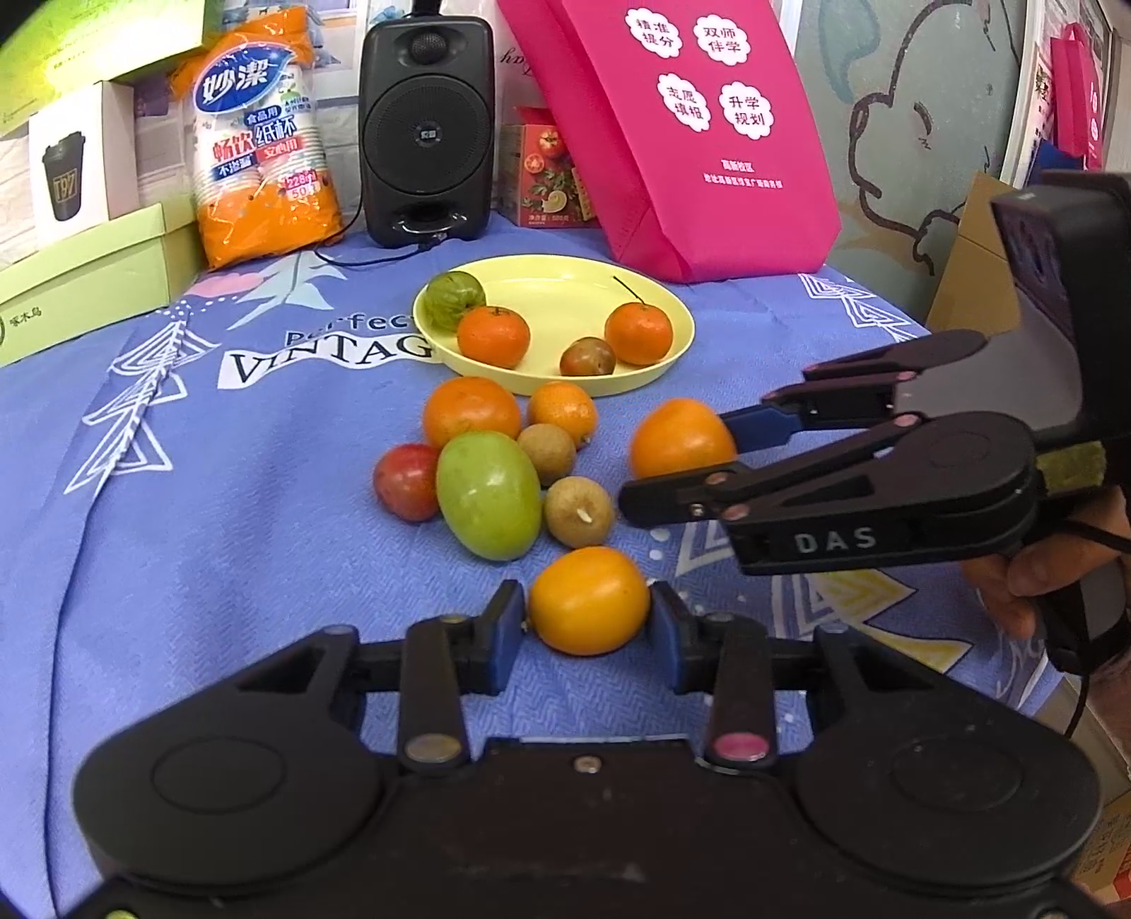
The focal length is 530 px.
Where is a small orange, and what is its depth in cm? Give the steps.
Pixel: (559, 404)
Endpoints: (533, 394), (596, 426)
Span in pixels = √((596 − 533)² + (426 − 394)²) = 71 px
Physical span ≈ 3.3 cm
Distance from the camera = focal length × physical span ÷ span in pixels = 530 × 3.3 ÷ 71 = 24.6 cm
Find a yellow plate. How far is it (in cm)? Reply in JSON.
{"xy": [567, 298], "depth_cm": 38.2}
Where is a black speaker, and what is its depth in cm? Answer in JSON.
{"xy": [425, 107], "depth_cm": 37.4}
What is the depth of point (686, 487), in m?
0.173
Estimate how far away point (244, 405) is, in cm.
24.4
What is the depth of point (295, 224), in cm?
41.0
